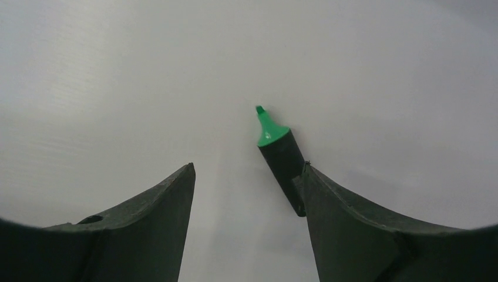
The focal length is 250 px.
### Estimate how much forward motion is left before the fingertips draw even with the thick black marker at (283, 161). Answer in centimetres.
2.7 cm from the fingertips.

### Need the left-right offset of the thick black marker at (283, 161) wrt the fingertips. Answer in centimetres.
It's 2.6 cm right.

